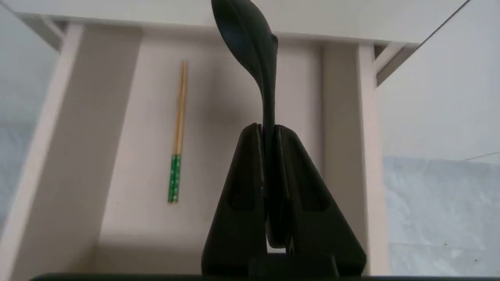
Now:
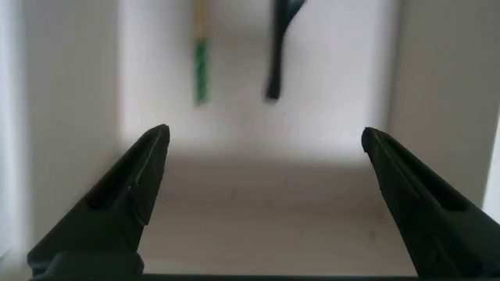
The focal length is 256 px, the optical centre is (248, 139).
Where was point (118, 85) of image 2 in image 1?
[107, 186]
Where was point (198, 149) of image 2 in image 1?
[165, 242]
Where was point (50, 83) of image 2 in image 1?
[58, 185]
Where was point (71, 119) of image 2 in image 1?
[65, 213]
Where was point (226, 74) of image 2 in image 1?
[195, 179]
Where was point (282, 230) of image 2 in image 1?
out of view
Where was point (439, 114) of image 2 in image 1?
[344, 211]
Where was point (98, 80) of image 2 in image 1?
[93, 183]
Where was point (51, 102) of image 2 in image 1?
[55, 199]
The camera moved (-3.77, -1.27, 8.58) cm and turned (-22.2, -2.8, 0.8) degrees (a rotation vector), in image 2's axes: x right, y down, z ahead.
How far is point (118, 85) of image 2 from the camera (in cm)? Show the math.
Match in image 1: (107, 186)
Lens distortion: small
Without the rotation = (107, 186) rotated by (22.2, 2.8, -0.8) degrees = (122, 87)
Disparity in x = 122 - 118 = 4 px, too small to triangulate
Depth ≈ 29.9 cm
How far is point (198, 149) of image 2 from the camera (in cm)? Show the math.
Match in image 1: (165, 242)
Lens distortion: small
Without the rotation = (165, 242) rotated by (22.2, 2.8, -0.8) degrees = (185, 138)
Disparity in x = 185 - 198 = -13 px
Pixels from centre = 185 - 248 = -63 px
Depth = (focal length * move right - pixels from centre * move ahead) / disparity = (256 * (-3.77) - (-63) * 8.58) / (-13) = (-965.12 - (-540.54)) / (-13) = -424.58 / (-13) = 32.7 cm
